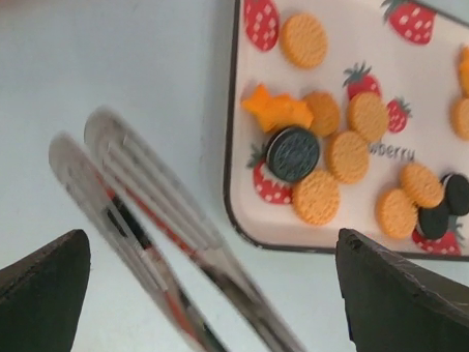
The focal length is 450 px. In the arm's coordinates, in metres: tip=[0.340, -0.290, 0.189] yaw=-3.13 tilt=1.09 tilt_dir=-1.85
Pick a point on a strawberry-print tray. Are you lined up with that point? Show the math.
Strawberry-print tray: pixel (399, 41)
Going straight down, the gripper lands at: (90, 242)
Error right in the picture ≈ 0.305 m
Error up in the picture ≈ 0.205 m
Picture right, in the arm's axes = (cos(yaw), sin(yaw)) = (cos(-3.13), sin(-3.13)) = (-1.000, -0.012)
Picture up, in the arm's axes = (-sin(yaw), cos(yaw)) = (0.012, -1.000)
Move = error right · picture right + error up · picture up = 0.305 · (-1.000, -0.012) + 0.205 · (0.012, -1.000) = (-0.303, -0.209) m
Target = tip + move = (0.340, -0.290) + (-0.303, -0.209) = (0.037, -0.499) m
Distance to move = √((-0.303)² + (-0.209)²) = 0.368 m
Lined up (within 0.02 m)? 0.368 ≥ 0.02, so no
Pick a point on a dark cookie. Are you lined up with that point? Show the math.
Dark cookie: pixel (295, 148)
Going straight down, the gripper lands at: (90, 242)
Error right in the picture ≈ 0.151 m
Error up in the picture ≈ 0.073 m
Picture right, in the arm's axes = (cos(yaw), sin(yaw)) = (cos(-3.13), sin(-3.13)) = (-1.000, -0.012)
Picture up, in the arm's axes = (-sin(yaw), cos(yaw)) = (0.012, -1.000)
Move = error right · picture right + error up · picture up = 0.151 · (-1.000, -0.012) + 0.073 · (0.012, -1.000) = (-0.150, -0.075) m
Target = tip + move = (0.340, -0.290) + (-0.150, -0.075) = (0.190, -0.365) m
Distance to move = √((-0.150)² + (-0.075)²) = 0.168 m
Lined up (within 0.02 m)? 0.168 ≥ 0.02, so no
